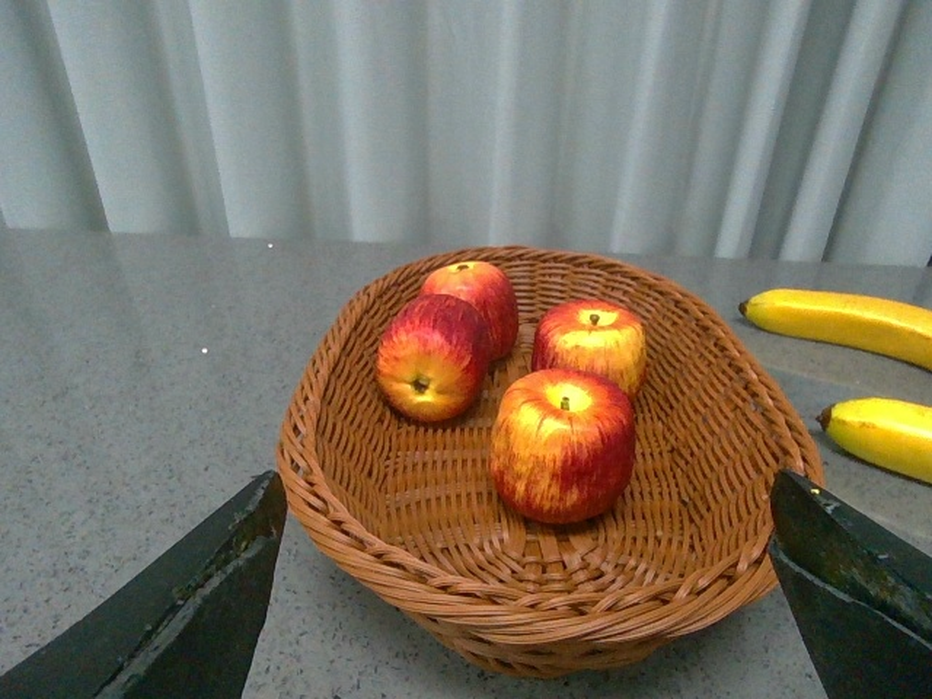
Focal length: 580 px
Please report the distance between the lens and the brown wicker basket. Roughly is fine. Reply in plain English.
Its depth is about 11 inches.
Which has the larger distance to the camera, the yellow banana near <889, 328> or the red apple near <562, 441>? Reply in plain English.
The more distant is the yellow banana.
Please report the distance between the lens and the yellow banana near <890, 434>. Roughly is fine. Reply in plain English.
Looks like 13 inches.
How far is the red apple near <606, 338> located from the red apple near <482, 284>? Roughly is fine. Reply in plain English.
About 4 inches, straight-line.
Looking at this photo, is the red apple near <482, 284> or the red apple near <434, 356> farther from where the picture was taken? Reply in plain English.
Farther: the red apple near <482, 284>
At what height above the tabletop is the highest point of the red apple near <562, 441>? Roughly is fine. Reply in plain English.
It reaches 3 inches.
